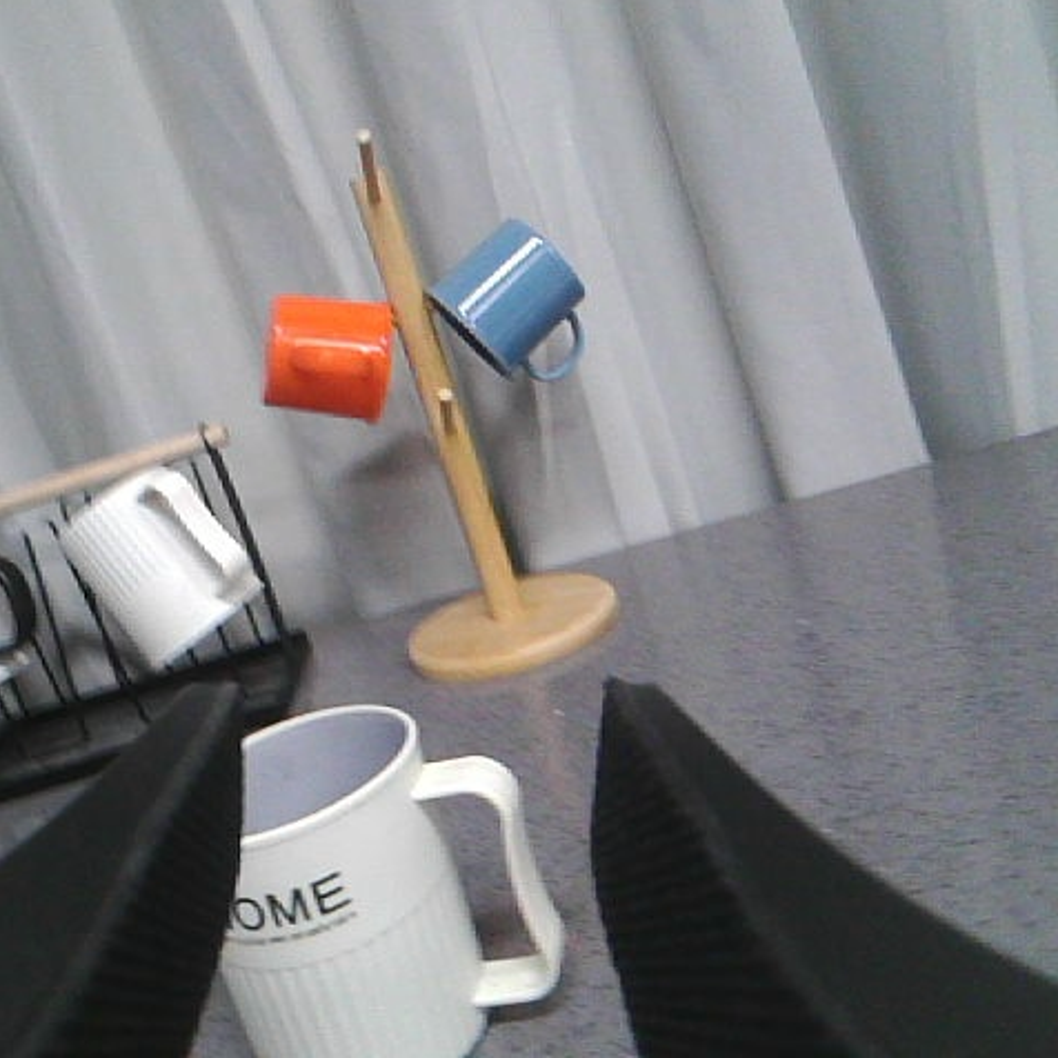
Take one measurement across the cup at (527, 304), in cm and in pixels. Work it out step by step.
Actual size ≈ 7.6 cm
Opposite edges: (475, 352), (569, 267)
Size in the image = √((569 - 475)² + (352 - 267)²) = 127 px
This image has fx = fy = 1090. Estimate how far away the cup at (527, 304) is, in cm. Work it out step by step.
Depth = focal length × actual size / size in the image = 1090 × 7.6 / 127 = 65.2 cm
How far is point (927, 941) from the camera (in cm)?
7.0
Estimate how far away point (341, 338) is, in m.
0.65
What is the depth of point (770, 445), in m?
0.78
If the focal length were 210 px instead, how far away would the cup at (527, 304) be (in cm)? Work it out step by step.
Depth = focal length × actual size / size in the image = 210 × 7.6 / 127 = 12.6 cm
